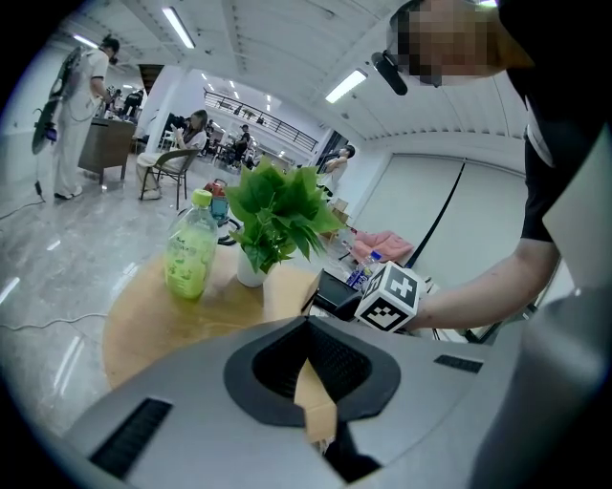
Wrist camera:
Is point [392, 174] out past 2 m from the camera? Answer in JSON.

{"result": true}

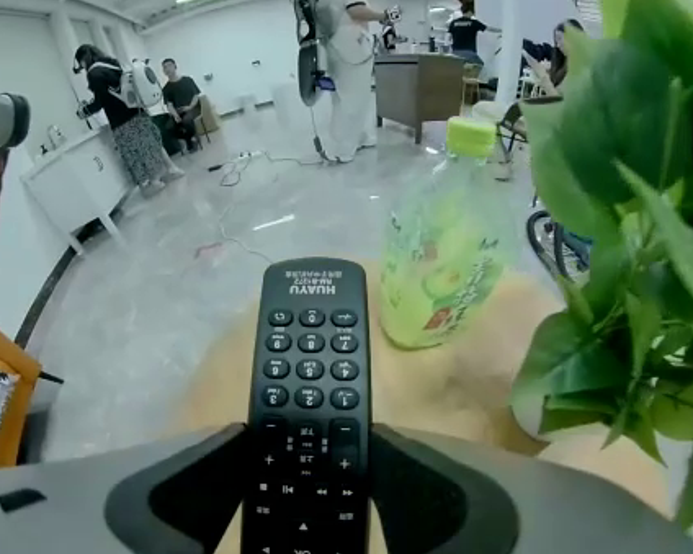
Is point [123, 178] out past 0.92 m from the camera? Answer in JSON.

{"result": true}

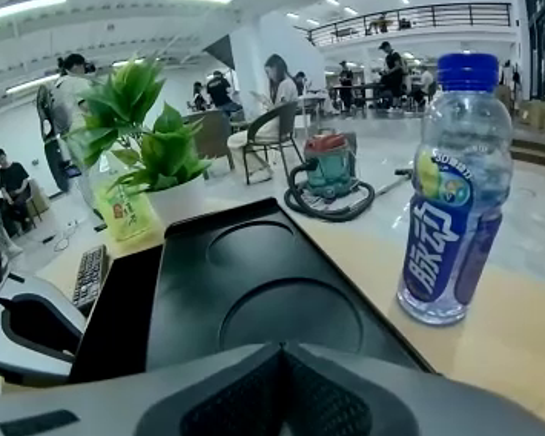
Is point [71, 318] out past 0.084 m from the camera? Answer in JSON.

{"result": true}

